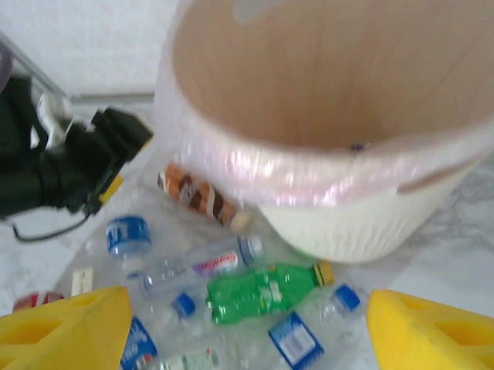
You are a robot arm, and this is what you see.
(1) Do the jaws appear to the right of the bottle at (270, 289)? Answer yes or no.
Solution: No
(2) If the robot picked up the round cream-beige bin at (266, 100), which way would it have to carry it in the image to reach the bottle, down or up?
Solution: down
(3) Is the blue label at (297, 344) down or up from the round cream-beige bin at (266, 100), going by the image?
Solution: down
(4) For the blue label to come in line with the fixed gripper, does it have to move right? Answer yes or no.
Solution: No
